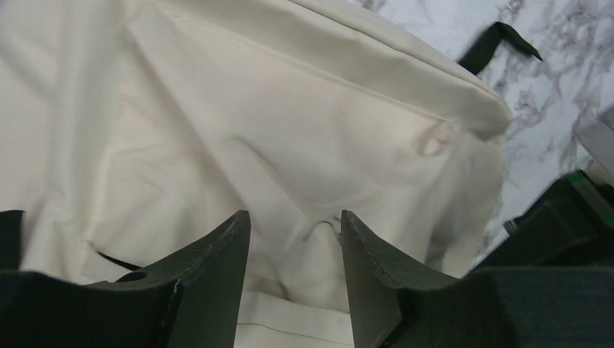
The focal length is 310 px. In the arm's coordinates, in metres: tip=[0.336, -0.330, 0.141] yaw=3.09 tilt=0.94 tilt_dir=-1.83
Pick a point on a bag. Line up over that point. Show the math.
Bag: pixel (197, 110)
Where the gripper would land: (279, 211)
Gap right in the picture ~ -0.047 m
Gap up in the picture ~ 0.058 m
Picture right, in the arm's axes = (cos(yaw), sin(yaw)) = (cos(3.09), sin(3.09)) = (-0.999, 0.052)
Picture up, in the arm's axes = (-sin(yaw), cos(yaw)) = (-0.052, -0.999)
Move = gap right * picture right + gap up * picture up = -0.047 * (-0.999, 0.052) + 0.058 * (-0.052, -0.999) = (0.044, -0.060) m
Goal = tip + move = (0.336, -0.330) + (0.044, -0.060) = (0.380, -0.390) m
Distance to move = sqrt(0.044**2 + (-0.060)**2) = 0.074 m
Lined up to begin with (within 0.02 m)? 0.074 >= 0.02, so no
